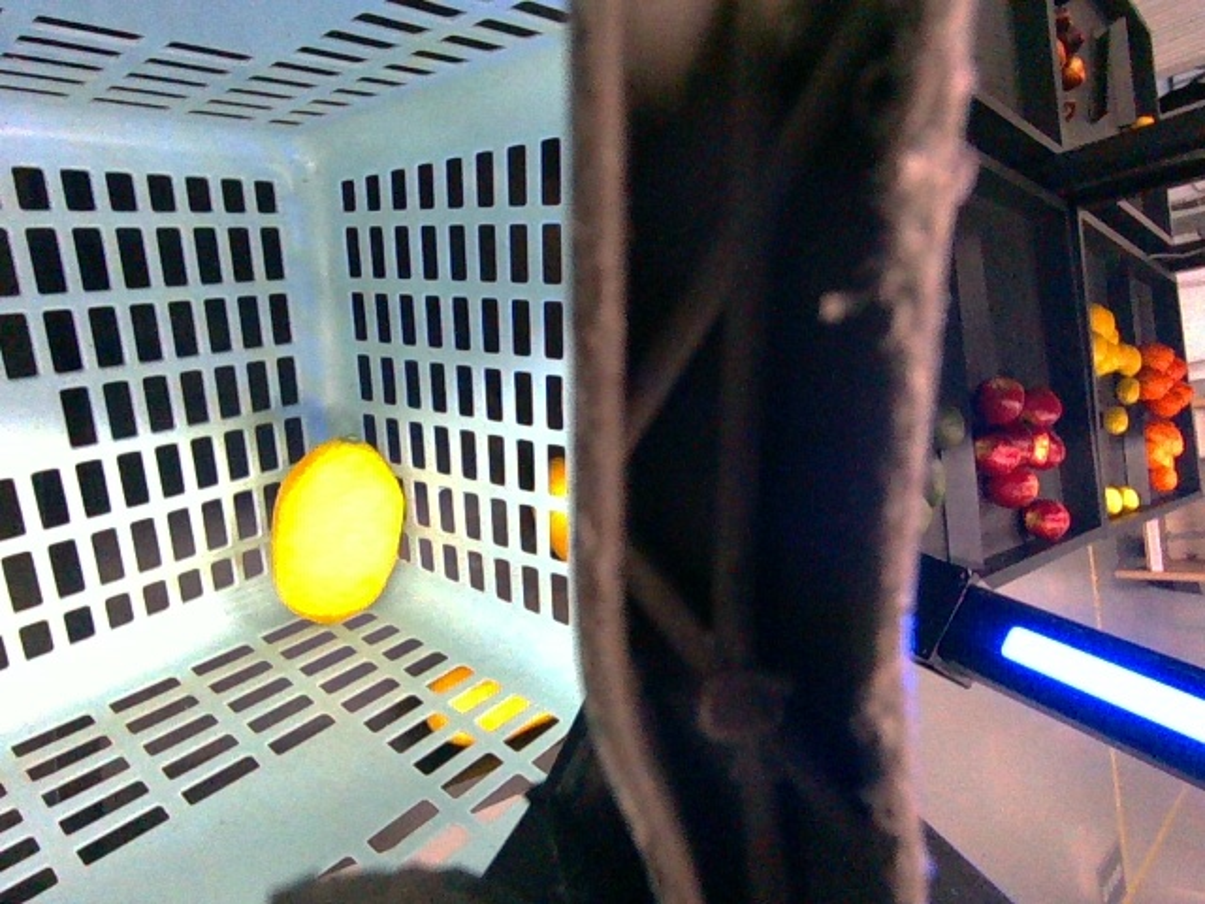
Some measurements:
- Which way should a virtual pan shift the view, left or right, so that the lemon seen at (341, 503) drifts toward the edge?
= right
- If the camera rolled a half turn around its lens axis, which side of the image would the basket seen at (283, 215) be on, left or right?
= right
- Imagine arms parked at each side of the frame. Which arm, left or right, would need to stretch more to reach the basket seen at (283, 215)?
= right
